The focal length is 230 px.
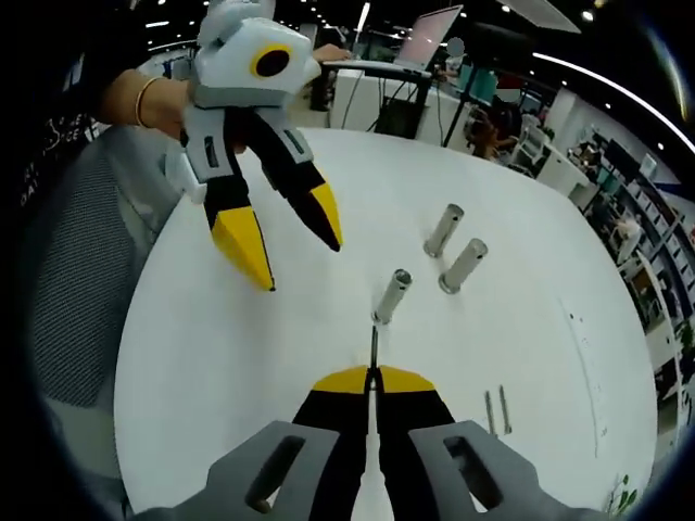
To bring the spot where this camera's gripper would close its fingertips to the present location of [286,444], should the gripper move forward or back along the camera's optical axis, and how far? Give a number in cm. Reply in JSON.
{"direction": "back", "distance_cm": 7.9}

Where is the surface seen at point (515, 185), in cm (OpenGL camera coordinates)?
(41.1, 21.5, -49.3)

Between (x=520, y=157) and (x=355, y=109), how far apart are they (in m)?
2.770

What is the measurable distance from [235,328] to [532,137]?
407.1 centimetres

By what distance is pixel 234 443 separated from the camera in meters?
0.111

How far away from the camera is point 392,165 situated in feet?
1.268

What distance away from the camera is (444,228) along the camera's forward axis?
0.231 meters

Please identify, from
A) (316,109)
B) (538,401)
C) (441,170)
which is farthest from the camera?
(316,109)

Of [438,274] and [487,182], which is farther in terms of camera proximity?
[487,182]

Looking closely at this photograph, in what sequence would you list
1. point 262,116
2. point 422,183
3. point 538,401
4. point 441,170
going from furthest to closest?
point 441,170
point 422,183
point 538,401
point 262,116

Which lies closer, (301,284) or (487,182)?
(301,284)

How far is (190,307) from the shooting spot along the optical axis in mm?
167

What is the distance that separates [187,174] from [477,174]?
0.541 metres

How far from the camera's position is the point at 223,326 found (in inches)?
6.55

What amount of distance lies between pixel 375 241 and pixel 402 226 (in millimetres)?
49

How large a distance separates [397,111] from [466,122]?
0.696 m

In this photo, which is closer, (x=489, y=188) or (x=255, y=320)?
(x=255, y=320)

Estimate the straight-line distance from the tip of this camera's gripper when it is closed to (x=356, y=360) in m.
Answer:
0.051

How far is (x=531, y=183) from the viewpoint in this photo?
1.827 feet

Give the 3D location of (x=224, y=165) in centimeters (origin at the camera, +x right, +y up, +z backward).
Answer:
(-7.2, 5.2, -9.6)

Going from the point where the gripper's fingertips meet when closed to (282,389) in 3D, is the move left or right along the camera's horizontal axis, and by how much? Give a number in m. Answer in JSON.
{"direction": "left", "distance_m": 0.064}

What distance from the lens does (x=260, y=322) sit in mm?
177

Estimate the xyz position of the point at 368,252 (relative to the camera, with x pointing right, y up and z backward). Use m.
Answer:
(0.007, 0.013, -0.246)

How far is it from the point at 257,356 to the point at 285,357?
0.023 meters

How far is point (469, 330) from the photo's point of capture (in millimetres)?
208

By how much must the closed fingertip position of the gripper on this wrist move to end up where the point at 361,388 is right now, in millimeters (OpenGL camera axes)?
(-5, 11, 39)

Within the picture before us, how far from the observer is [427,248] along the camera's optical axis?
26.1cm
